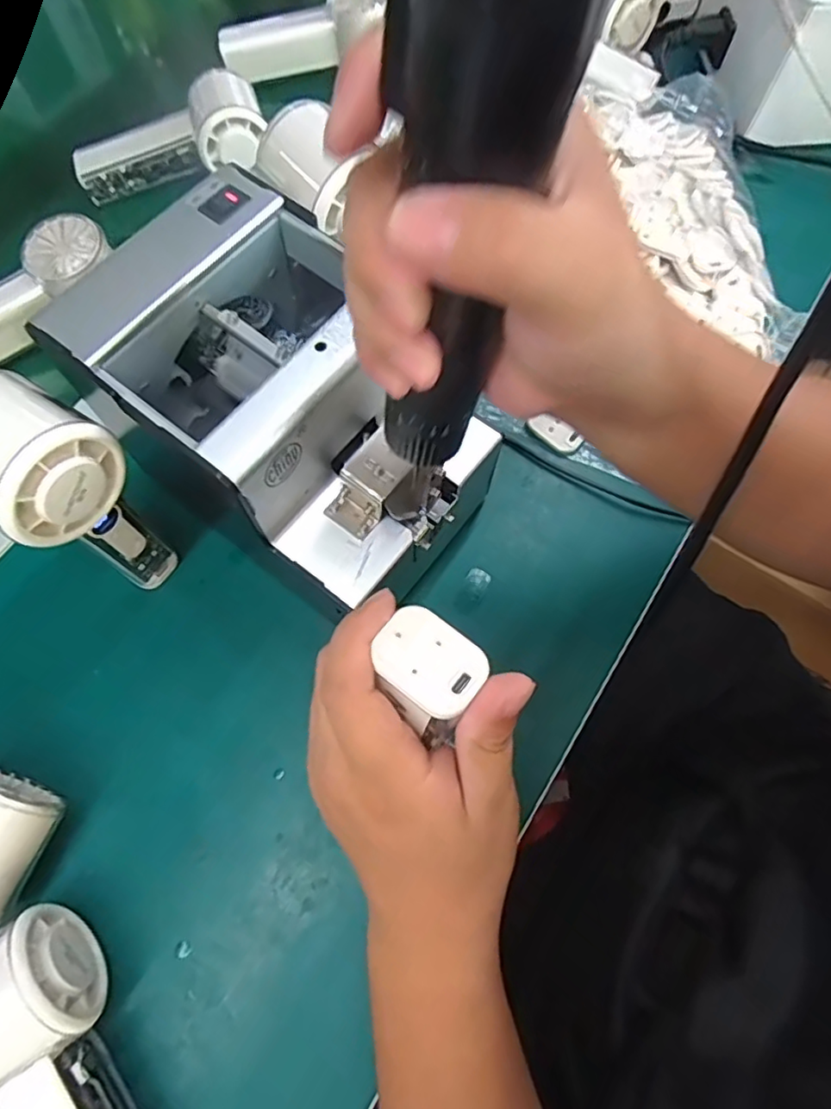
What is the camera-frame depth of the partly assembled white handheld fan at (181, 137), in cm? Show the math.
Edge pixels: (91, 202), (257, 101)
True size across the view: about 15.2 cm
Size in the image = sqrt((257 - 91)^2 + (202 - 101)^2) = 194 px
Focal length: about 610 px
Depth = focal length * true size / size in the image = 610 * 15.2 / 194 = 47.8 cm
